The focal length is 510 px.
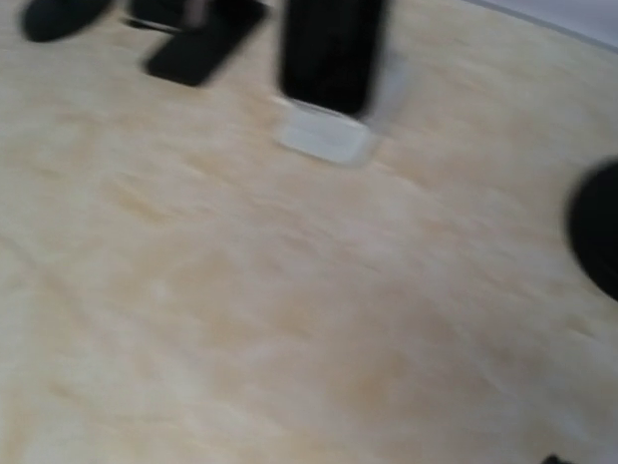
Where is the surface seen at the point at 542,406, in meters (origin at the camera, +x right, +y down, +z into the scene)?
(0.124, 0.092, 0.247)

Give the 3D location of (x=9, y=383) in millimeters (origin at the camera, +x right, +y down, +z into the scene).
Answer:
(-185, 94, 280)

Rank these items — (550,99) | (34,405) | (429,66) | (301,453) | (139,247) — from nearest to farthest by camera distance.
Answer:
(301,453) → (34,405) → (139,247) → (550,99) → (429,66)

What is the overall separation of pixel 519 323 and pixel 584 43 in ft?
0.91

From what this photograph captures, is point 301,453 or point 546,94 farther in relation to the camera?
point 546,94

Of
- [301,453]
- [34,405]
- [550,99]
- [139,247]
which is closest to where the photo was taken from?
[301,453]

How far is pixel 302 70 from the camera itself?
320mm

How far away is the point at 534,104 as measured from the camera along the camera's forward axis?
1.185ft

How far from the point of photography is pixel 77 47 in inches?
18.16

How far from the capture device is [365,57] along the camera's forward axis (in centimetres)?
29.5

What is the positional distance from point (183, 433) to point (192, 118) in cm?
23.6

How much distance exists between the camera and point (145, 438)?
0.26m

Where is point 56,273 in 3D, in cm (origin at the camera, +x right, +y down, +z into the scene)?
(-17.0, 2.8, 32.0)

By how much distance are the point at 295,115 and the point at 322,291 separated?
139 millimetres

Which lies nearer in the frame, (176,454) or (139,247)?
(176,454)

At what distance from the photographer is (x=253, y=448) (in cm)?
25.1

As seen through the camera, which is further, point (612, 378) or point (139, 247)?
point (139, 247)

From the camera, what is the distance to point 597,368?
25.4 cm

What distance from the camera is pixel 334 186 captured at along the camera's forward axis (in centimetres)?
33.7

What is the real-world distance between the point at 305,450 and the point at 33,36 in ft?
1.59

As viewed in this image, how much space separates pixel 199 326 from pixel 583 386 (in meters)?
0.22

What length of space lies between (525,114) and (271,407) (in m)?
0.27

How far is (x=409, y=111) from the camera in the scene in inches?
14.47
